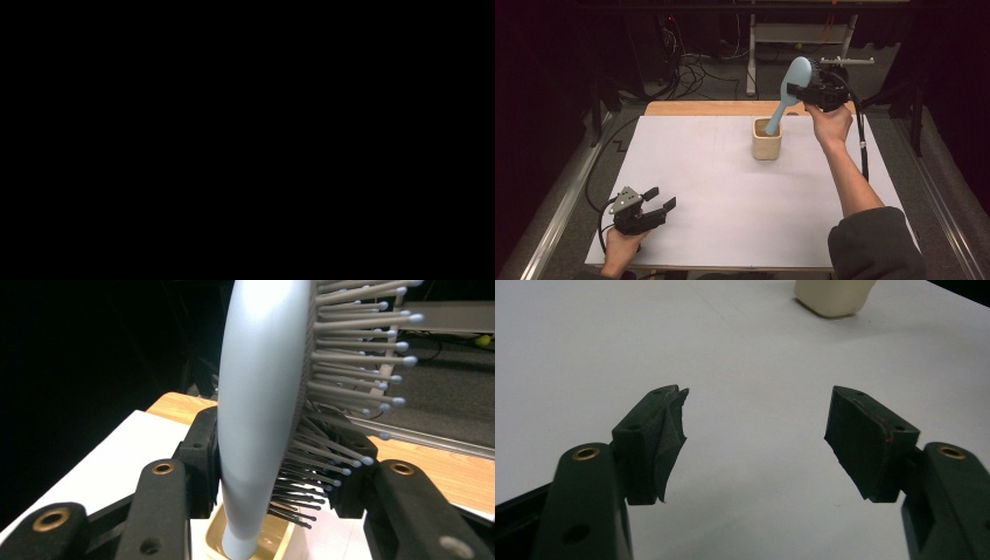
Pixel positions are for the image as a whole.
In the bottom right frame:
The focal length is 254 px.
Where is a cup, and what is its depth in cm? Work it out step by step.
Location: (832, 297)
Opposite edges: (796, 299), (867, 299)
Apparent size = 867 − 796 = 71 px
Actual size ≈ 9.1 cm
Distance from the camera = focal length × actual size / apparent size = 254 × 9.1 / 71 = 32.6 cm
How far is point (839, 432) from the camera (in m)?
0.101
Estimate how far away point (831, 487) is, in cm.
15.8
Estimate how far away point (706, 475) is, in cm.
15.1
